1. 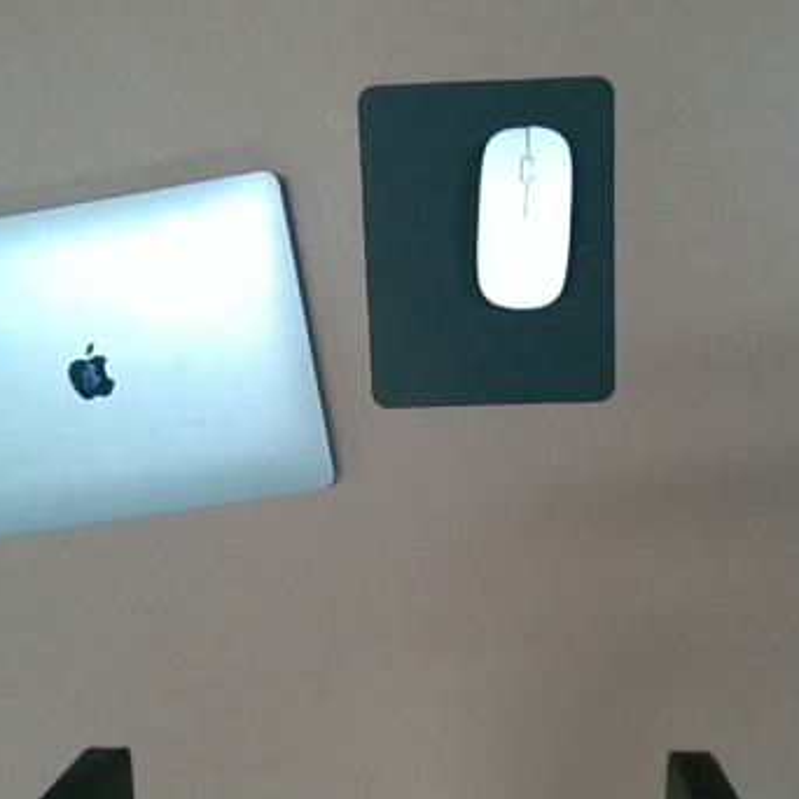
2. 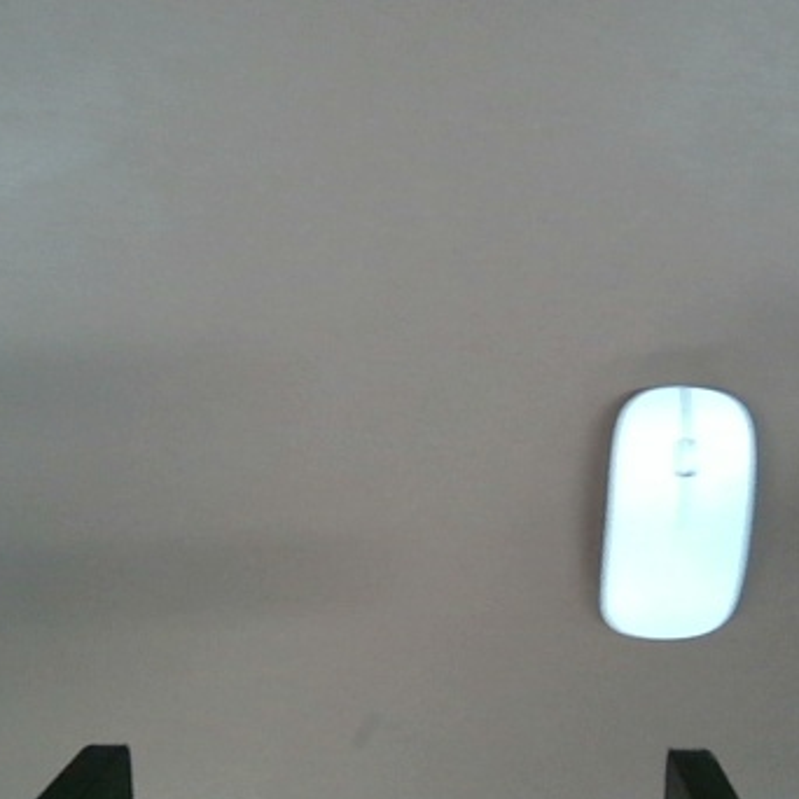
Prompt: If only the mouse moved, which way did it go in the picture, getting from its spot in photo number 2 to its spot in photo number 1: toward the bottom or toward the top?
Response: toward the top

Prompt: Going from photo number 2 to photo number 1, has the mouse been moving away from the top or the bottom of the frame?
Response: the bottom

